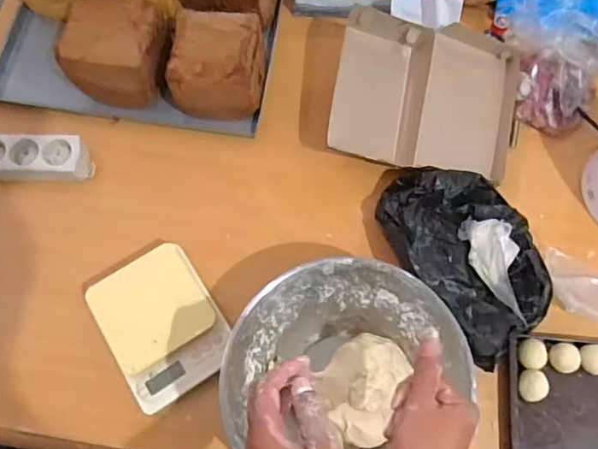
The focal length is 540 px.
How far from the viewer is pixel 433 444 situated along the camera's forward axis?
420 millimetres

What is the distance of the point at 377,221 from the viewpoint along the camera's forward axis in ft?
2.332

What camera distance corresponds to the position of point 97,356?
70.0 centimetres

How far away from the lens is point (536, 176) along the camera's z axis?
0.746 metres

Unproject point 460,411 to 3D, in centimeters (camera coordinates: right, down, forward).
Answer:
(12.9, 14.8, 43.1)

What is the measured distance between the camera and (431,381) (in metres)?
0.448

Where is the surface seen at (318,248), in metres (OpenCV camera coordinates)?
(0.026, 0.032, 0.736)

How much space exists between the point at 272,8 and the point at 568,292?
0.578 metres

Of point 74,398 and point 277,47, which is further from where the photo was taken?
point 277,47

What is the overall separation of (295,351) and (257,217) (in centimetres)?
18.7

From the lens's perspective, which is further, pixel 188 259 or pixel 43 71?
pixel 43 71

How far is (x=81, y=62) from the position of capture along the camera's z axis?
2.364 ft

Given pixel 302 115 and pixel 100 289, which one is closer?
pixel 100 289

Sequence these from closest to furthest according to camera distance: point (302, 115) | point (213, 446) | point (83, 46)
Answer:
point (213, 446), point (83, 46), point (302, 115)

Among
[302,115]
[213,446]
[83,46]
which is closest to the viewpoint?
[213,446]

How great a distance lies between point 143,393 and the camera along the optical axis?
64.9cm

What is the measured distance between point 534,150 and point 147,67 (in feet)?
1.800

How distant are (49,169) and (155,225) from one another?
0.522ft

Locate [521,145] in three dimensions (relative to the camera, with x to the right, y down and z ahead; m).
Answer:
(0.315, -0.111, 0.756)

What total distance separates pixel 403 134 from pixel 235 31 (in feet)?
0.892

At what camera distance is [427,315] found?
0.629m

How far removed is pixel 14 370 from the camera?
2.237 ft

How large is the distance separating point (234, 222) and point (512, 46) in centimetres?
46.4
